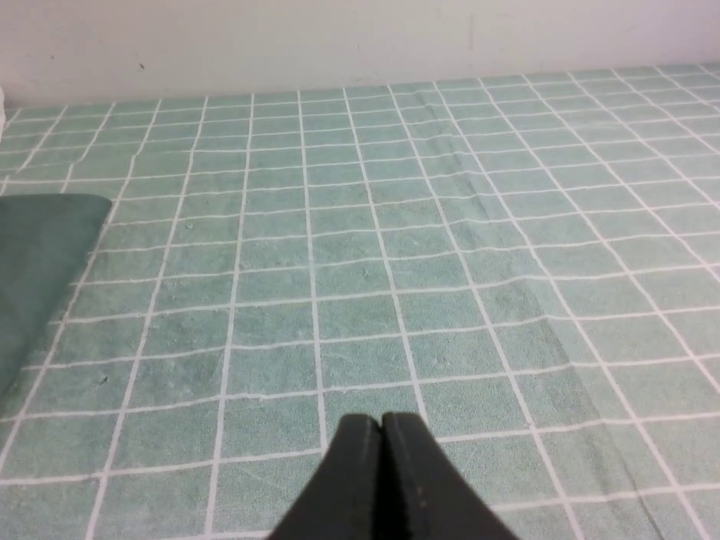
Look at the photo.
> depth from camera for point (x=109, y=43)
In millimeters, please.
719 millimeters
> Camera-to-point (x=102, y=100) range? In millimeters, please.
748 millimeters
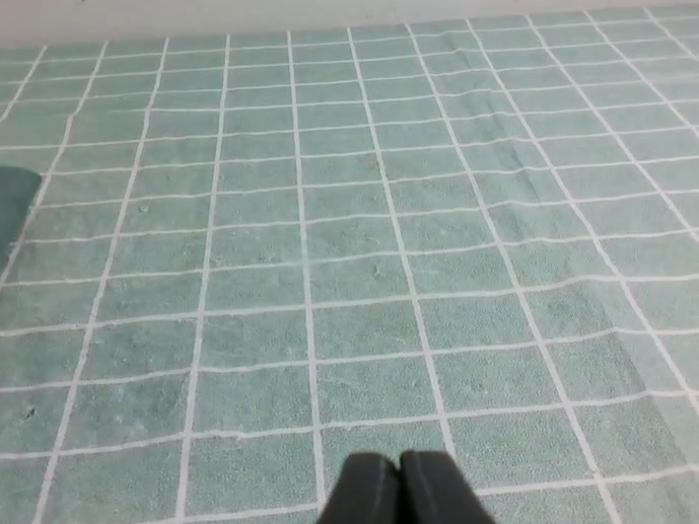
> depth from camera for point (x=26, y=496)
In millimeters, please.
328 millimeters
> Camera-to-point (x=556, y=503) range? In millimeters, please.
311 millimeters
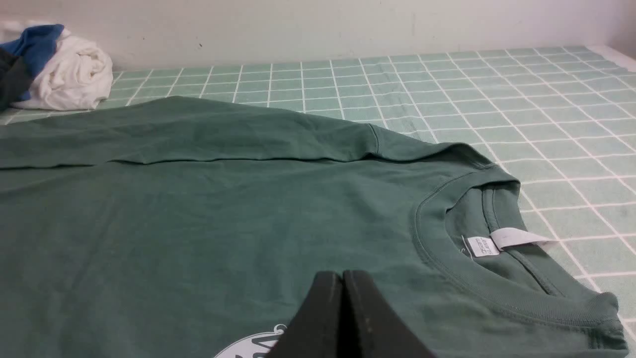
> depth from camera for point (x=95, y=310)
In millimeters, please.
313 millimeters
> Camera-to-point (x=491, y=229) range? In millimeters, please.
367 millimeters
